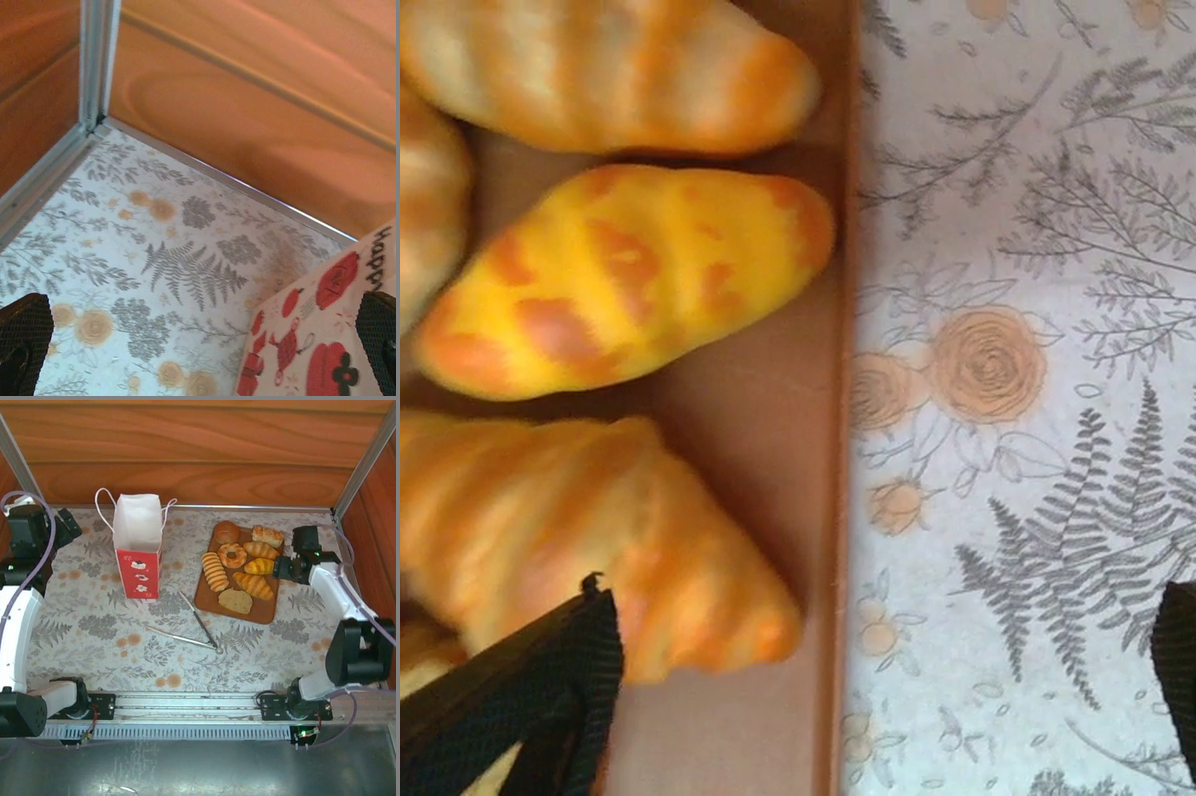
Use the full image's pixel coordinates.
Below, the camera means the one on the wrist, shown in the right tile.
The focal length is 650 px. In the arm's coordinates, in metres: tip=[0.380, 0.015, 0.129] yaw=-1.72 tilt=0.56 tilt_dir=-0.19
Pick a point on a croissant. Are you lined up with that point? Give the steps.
Croissant: at (559, 531)
Spot straight below the gripper: (880, 531)
Gap right in the picture ≈ -0.082 m
Gap up in the picture ≈ 0.007 m
Picture right, in the arm's axes = (cos(yaw), sin(yaw)) = (cos(-1.72), sin(-1.72)) = (-0.149, -0.989)
Picture up, in the arm's axes = (-sin(yaw), cos(yaw)) = (0.989, -0.149)
Move = gap right × picture right + gap up × picture up = -0.082 × (-0.149, -0.989) + 0.007 × (0.989, -0.149) = (0.019, 0.080) m
New position = tip + move = (0.380, 0.015) + (0.019, 0.080) = (0.399, 0.095) m
Distance to move = √(0.019² + 0.080²) = 0.082 m
Lined up (within 0.02 m)? 0.082 ≥ 0.02, so no
